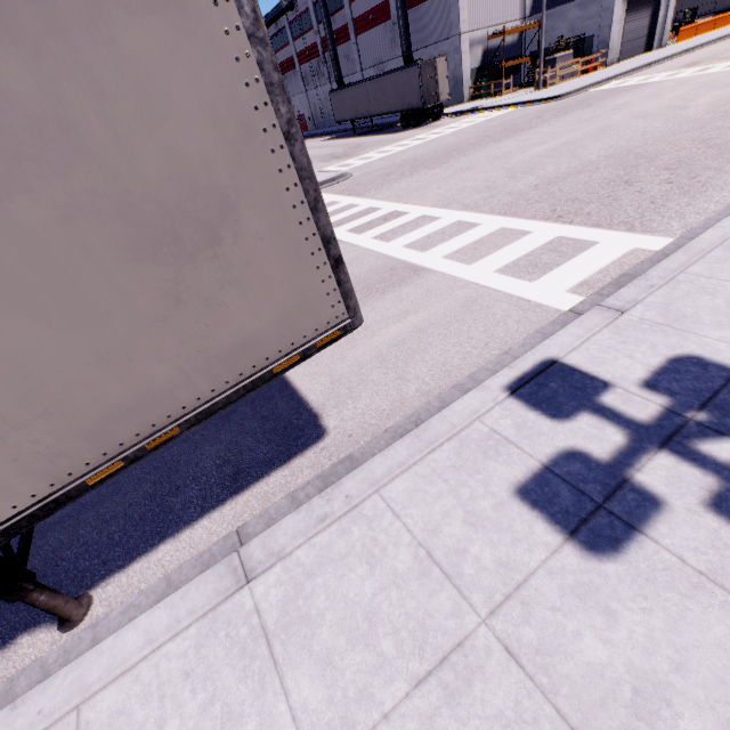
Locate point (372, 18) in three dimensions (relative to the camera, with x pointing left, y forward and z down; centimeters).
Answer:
(-77, 3769, -3574)

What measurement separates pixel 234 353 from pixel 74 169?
1401 mm

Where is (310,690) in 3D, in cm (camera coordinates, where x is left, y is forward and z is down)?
(34, 227, 203)

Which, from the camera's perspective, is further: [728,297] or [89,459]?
[728,297]

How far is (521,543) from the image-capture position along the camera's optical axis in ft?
8.77

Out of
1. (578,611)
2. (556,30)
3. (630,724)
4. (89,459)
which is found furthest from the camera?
(556,30)

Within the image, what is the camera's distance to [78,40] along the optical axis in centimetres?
176

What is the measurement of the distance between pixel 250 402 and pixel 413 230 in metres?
6.56

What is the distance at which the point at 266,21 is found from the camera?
171 feet

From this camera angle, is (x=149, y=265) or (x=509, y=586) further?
(x=509, y=586)

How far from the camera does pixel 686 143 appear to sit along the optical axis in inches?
402

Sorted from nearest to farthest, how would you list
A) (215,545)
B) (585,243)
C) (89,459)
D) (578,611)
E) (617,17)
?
(578,611)
(89,459)
(215,545)
(585,243)
(617,17)

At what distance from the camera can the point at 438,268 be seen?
735cm

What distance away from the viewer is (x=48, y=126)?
182 cm

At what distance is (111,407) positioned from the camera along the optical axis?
99.0 inches

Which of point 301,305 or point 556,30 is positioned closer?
point 301,305

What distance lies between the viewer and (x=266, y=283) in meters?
2.73

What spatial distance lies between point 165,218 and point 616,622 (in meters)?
3.68

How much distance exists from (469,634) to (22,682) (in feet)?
11.5

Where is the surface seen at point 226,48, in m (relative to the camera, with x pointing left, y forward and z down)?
(0.78, 2.06, -1.79)

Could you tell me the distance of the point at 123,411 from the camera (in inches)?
101

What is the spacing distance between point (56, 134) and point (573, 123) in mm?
20115

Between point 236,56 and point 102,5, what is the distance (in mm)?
630
